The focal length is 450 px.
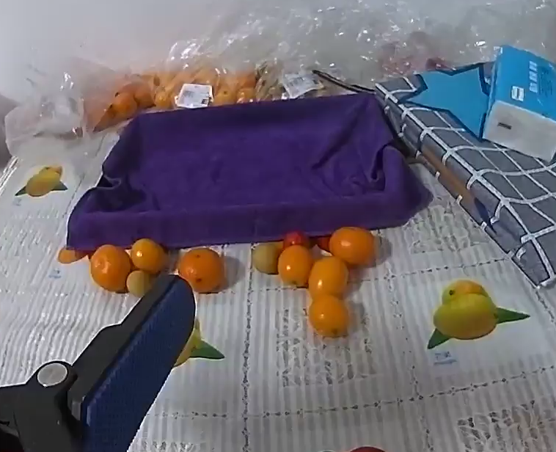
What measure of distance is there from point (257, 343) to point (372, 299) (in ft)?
0.336

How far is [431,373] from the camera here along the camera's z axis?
0.307 metres

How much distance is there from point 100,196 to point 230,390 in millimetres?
262

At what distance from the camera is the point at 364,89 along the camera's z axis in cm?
57.5

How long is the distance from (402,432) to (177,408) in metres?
0.163

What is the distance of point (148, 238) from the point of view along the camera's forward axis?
0.444 metres

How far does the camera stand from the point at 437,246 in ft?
1.299

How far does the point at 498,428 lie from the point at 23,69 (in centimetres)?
89.8

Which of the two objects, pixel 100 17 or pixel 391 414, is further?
pixel 100 17

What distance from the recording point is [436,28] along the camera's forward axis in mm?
607

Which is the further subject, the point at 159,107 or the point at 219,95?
the point at 159,107

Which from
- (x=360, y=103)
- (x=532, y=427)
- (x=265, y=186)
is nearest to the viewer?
(x=532, y=427)

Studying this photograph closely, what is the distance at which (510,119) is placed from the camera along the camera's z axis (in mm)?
424

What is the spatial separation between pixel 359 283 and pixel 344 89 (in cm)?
30.9

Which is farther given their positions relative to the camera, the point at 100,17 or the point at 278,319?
the point at 100,17

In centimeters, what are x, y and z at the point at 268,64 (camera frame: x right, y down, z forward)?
(-1.9, -23.4, 63.8)

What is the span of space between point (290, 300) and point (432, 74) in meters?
0.354

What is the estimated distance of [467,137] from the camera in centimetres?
45.2

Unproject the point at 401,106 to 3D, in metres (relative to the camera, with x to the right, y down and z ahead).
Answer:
(0.139, -0.136, 0.487)

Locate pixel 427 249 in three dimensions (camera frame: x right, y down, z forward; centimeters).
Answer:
(13.5, 2.3, 39.7)

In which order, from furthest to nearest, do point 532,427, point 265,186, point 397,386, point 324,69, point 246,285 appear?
1. point 324,69
2. point 265,186
3. point 246,285
4. point 397,386
5. point 532,427

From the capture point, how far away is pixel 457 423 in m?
0.274

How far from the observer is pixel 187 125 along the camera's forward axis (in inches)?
22.88
